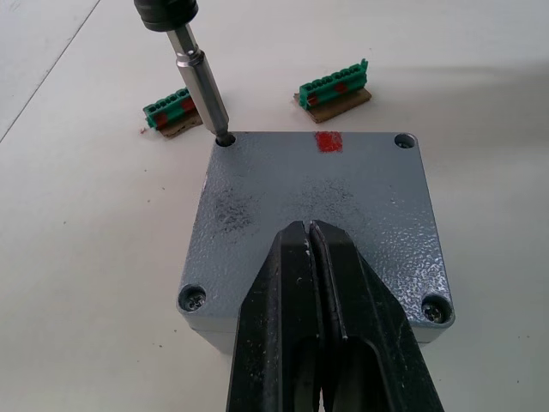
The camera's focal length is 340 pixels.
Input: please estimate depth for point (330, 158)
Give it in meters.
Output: I'd estimate 0.116 meters.
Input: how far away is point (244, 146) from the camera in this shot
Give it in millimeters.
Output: The depth is 120 millimeters.
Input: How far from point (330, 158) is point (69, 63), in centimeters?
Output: Estimated: 21.8 centimeters.
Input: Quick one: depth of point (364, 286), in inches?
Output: Estimated at 2.5 inches.
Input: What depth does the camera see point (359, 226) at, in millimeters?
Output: 101 millimeters or so.
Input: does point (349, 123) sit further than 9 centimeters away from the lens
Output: yes
